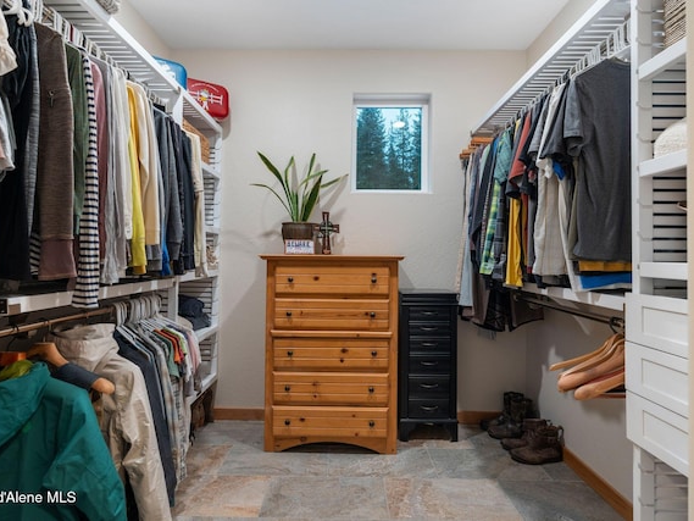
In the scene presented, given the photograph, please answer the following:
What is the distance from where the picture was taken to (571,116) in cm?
172

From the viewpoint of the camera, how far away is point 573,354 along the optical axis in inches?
105

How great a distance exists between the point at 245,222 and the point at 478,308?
176cm

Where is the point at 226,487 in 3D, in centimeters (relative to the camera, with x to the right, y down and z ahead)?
(-61, 114, 236)

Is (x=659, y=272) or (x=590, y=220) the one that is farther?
(x=590, y=220)

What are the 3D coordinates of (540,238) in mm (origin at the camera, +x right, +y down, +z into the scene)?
(799, -90, 1958)

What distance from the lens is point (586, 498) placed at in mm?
2332

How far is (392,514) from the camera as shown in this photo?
2.14 m

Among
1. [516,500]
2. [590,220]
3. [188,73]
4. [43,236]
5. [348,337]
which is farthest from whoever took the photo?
[188,73]

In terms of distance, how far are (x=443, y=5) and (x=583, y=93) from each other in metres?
1.51

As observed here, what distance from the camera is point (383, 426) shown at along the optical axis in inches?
109

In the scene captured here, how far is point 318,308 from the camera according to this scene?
9.15 feet

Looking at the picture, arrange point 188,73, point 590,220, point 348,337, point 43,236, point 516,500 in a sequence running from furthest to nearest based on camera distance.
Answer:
point 188,73 > point 348,337 > point 516,500 > point 590,220 > point 43,236

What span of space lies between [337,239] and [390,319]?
3.02 feet

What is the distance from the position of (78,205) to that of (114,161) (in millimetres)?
279

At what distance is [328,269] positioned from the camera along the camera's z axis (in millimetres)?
2788

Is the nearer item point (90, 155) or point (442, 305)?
point (90, 155)

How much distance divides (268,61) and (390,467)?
289 cm

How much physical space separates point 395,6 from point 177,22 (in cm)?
144

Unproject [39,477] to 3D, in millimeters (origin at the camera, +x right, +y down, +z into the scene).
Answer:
(-914, 646, 1389)

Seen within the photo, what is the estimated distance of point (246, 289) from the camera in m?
3.49

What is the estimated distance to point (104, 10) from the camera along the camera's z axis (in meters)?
1.80
